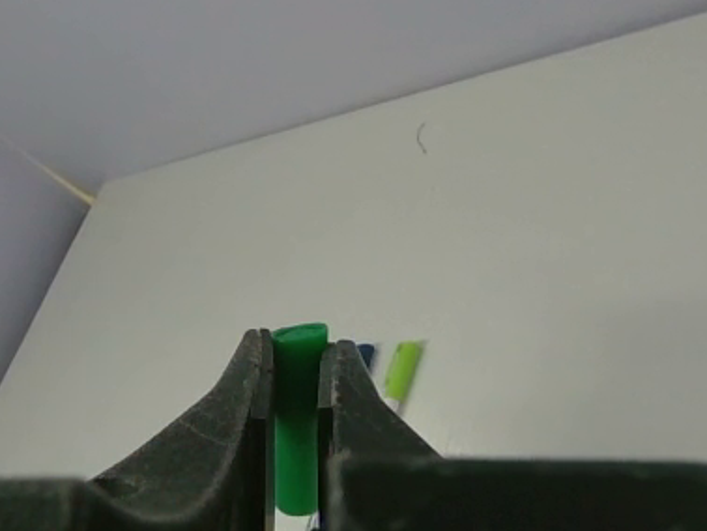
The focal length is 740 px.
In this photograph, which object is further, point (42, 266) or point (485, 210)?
point (42, 266)

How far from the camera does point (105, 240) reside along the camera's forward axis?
2.699 ft

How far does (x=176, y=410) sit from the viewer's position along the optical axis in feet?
1.942

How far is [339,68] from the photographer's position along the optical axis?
638 millimetres

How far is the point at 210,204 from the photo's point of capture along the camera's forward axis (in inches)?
28.96

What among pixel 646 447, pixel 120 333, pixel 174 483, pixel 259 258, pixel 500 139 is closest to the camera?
pixel 174 483

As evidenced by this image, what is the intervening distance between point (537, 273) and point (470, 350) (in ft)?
0.211

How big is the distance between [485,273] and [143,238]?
16.69 inches

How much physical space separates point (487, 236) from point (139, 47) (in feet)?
1.242

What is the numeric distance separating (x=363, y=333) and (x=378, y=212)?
0.362 ft

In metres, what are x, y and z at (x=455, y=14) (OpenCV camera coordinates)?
(0.077, -0.190, 0.557)

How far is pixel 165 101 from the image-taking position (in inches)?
28.94

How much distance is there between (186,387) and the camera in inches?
23.65

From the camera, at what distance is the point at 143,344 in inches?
26.36

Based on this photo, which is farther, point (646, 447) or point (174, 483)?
point (646, 447)

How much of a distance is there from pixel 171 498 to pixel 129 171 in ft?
2.787

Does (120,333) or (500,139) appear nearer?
(500,139)

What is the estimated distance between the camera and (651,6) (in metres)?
0.512

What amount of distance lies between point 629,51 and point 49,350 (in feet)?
2.022

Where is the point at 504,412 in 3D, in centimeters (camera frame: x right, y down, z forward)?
(8.6, 8.5, 42.5)

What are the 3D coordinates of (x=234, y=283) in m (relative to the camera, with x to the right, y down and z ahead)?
(-0.104, 0.016, 0.642)

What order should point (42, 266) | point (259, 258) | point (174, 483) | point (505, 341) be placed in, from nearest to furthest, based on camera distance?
point (174, 483) < point (505, 341) < point (259, 258) < point (42, 266)

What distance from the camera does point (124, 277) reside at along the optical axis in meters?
0.755
